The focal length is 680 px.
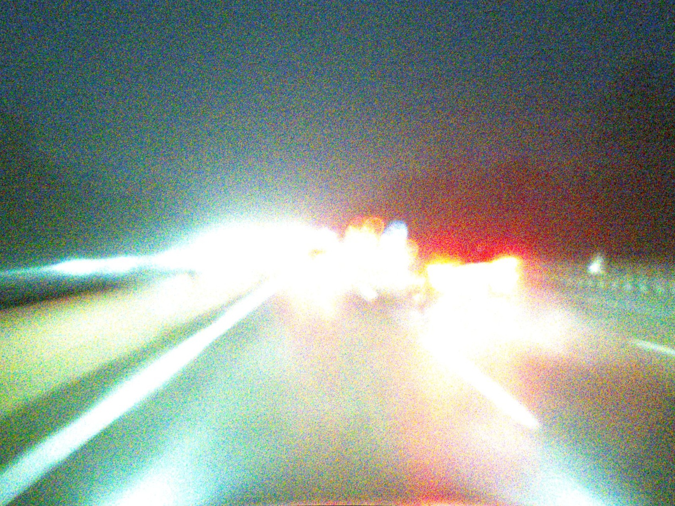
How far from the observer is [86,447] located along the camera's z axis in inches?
212

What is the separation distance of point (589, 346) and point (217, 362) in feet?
19.8

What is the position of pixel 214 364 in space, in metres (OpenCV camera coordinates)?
(-1.67, 1.45, 9.28)

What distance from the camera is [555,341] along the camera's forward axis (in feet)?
39.3

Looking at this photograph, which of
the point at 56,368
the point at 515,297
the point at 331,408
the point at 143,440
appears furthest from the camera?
the point at 515,297

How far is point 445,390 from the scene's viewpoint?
7.71 m

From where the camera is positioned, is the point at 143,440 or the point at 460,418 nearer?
the point at 143,440

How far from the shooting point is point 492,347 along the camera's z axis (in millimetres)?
11285

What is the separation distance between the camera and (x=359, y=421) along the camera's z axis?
638 cm

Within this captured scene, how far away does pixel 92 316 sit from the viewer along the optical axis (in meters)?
9.34

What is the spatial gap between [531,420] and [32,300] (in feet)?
19.7

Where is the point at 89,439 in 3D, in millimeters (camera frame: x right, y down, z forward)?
(-2037, 1457, 5603)

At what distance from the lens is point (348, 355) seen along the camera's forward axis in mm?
10123

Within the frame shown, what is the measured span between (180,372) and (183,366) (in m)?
0.33

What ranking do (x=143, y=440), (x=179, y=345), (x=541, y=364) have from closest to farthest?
(x=143, y=440) < (x=541, y=364) < (x=179, y=345)

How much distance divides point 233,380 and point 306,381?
903 mm

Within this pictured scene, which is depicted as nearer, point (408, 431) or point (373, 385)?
point (408, 431)

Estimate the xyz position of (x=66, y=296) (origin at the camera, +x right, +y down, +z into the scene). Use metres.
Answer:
(-3.90, 0.60, 9.83)

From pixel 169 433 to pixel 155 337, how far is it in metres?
6.40

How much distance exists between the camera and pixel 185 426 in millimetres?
6082

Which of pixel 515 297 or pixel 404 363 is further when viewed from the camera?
pixel 515 297

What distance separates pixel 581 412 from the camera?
264 inches

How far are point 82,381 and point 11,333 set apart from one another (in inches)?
56.6
